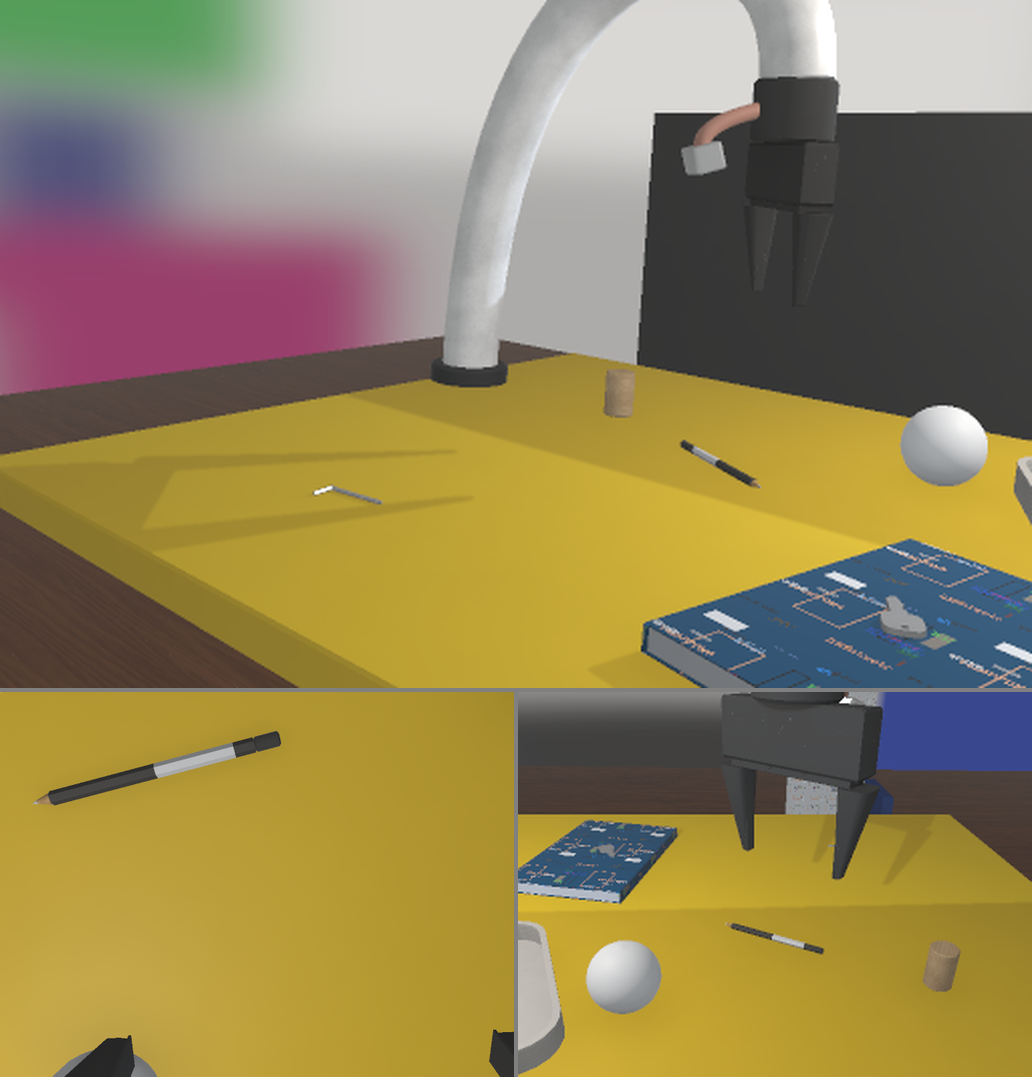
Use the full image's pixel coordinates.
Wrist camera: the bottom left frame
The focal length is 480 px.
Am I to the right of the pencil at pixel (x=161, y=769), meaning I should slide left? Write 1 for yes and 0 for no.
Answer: 1
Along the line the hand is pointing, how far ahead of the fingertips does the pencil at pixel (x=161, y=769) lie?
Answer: 0.132 metres
